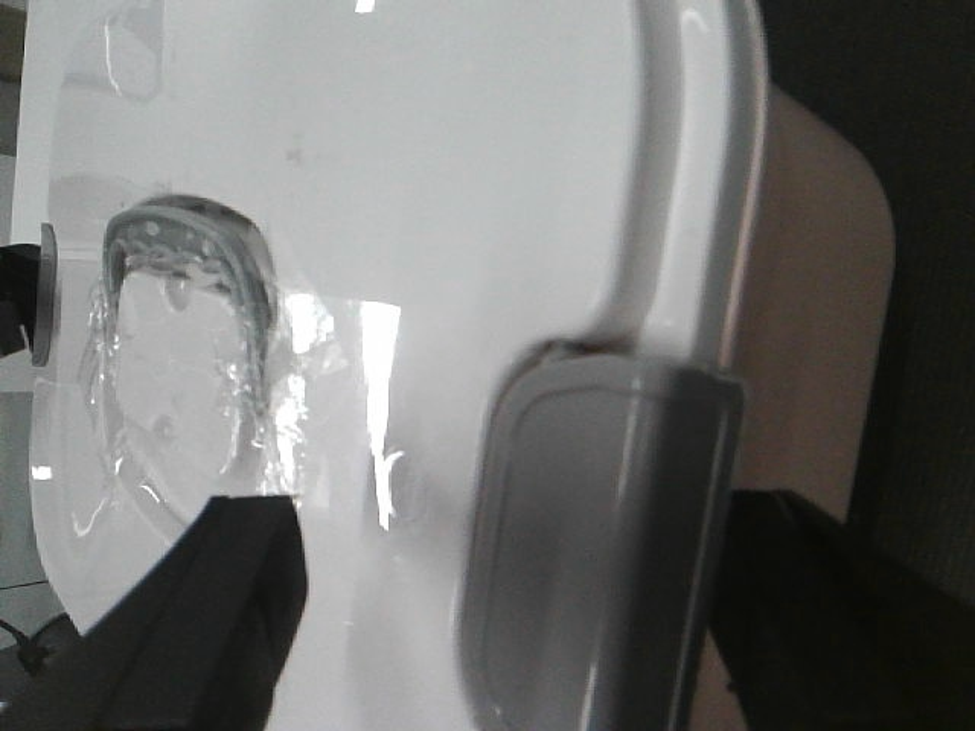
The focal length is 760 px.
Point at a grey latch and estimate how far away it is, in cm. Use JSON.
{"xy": [610, 533], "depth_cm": 9.9}
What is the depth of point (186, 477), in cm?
21.4
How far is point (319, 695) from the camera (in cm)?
15.7
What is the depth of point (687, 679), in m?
0.103
